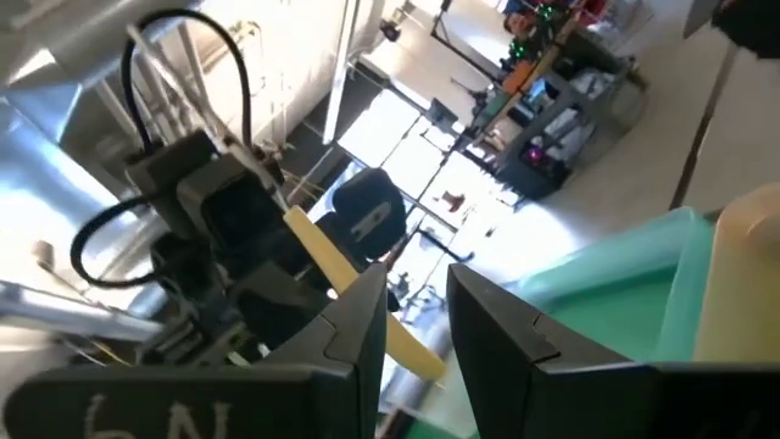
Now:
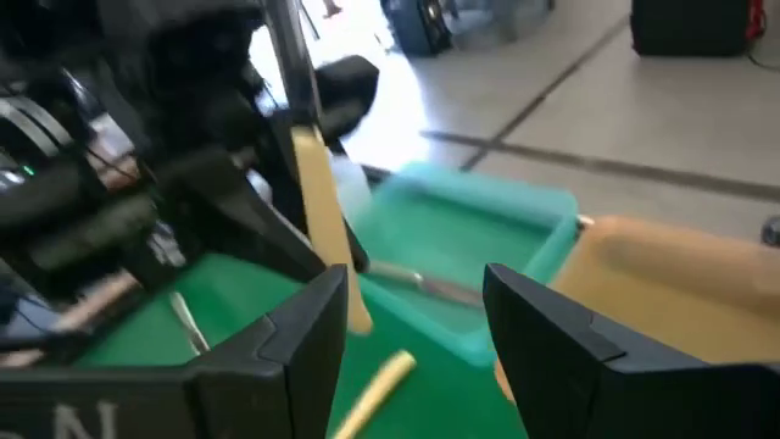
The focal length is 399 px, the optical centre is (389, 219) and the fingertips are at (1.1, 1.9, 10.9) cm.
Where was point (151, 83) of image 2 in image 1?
[224, 246]
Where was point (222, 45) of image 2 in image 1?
[258, 204]
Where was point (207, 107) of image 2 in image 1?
[258, 242]
